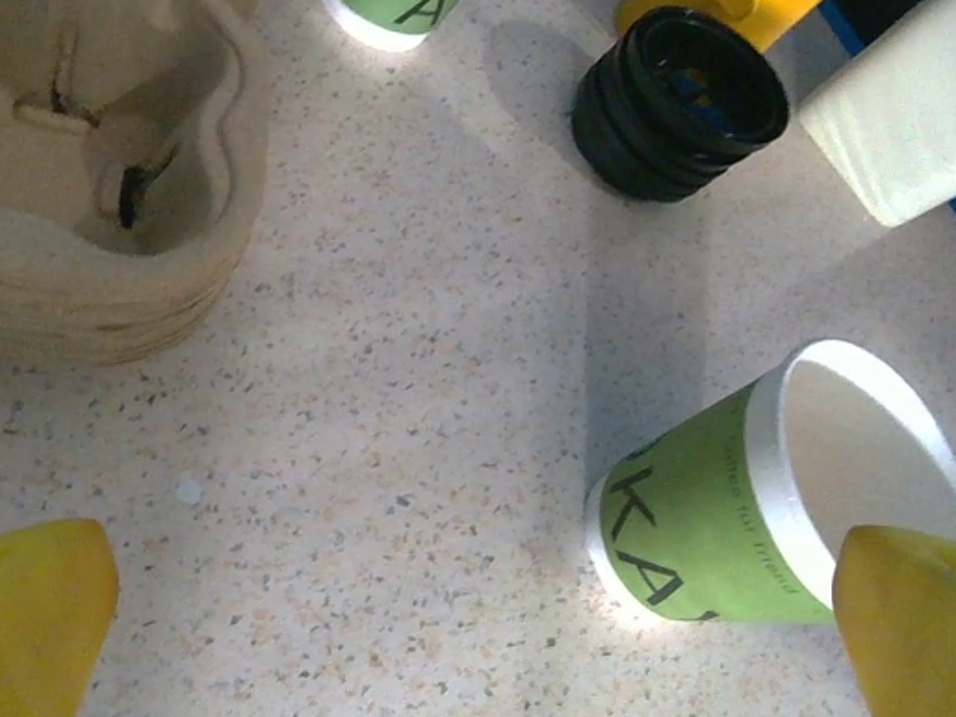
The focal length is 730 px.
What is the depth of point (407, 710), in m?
0.225
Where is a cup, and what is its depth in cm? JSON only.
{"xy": [723, 521], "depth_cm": 21.7}
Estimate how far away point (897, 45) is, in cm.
47.7
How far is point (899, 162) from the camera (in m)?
0.502
